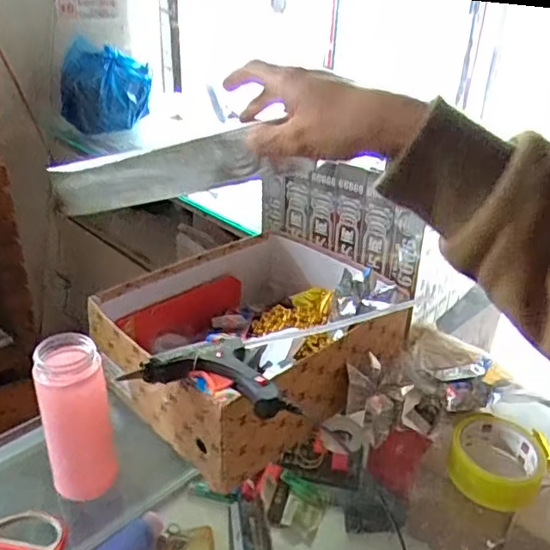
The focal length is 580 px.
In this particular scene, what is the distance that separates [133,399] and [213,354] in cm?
15.9

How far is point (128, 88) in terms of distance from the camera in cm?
150.7

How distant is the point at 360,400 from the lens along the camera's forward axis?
0.661 m

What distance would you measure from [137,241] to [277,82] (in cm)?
106.2

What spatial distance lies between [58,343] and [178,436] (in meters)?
0.160

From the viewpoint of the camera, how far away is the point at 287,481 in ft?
2.796

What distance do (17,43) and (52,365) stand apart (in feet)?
3.706

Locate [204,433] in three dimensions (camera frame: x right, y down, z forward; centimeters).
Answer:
(-6.7, 15.1, 54.9)

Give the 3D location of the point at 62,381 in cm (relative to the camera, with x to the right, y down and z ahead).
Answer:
(-18.3, 9.2, 49.6)

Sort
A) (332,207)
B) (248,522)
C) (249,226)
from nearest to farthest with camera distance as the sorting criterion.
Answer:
(248,522)
(332,207)
(249,226)

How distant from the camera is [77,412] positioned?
0.514 m

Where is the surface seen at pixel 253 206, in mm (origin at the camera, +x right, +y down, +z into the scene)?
(-38, -123, 1043)

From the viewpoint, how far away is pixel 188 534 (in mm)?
775

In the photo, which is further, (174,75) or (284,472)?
(174,75)

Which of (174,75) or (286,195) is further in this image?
(174,75)

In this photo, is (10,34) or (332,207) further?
(10,34)

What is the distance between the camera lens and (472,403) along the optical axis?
0.639 metres

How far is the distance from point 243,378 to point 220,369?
0.024 metres

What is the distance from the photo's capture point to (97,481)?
0.560 metres

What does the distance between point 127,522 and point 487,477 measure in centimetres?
46.5

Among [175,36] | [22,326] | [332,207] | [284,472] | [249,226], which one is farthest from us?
[175,36]

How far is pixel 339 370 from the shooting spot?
63.4 centimetres

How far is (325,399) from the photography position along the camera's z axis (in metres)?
0.636
